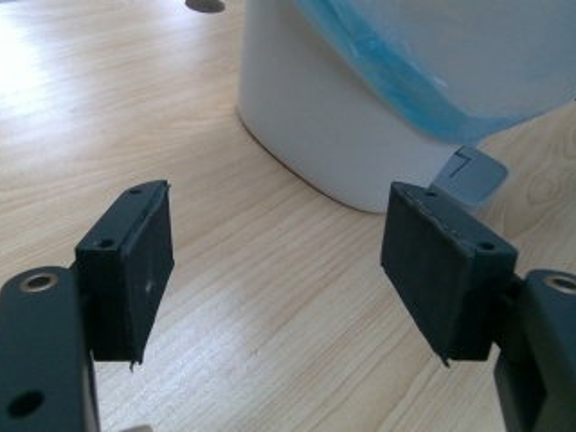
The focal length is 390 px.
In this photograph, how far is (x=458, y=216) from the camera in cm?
9.3

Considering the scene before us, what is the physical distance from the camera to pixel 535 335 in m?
0.069

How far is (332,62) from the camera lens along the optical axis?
0.222m

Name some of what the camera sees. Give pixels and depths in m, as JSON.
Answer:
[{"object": "grey foot pedal", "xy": [470, 175], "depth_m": 0.288}]

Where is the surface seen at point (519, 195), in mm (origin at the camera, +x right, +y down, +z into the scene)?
(189, -17, 337)

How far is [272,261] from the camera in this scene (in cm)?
24.1

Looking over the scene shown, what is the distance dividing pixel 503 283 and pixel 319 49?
0.180 metres

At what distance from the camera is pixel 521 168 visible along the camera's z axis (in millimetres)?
364

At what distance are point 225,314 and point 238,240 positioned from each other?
52mm

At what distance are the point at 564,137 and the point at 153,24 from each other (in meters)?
0.443

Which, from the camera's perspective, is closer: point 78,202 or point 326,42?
point 326,42

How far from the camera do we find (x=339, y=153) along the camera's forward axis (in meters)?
0.259

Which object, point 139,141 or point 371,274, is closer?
point 371,274

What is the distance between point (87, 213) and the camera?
0.236 meters

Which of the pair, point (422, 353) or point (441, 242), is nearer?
point (441, 242)

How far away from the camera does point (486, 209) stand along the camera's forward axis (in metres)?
0.316

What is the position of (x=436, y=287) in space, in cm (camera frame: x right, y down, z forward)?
(3.3, 1.6, 9.0)

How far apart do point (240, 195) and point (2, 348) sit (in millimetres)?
222
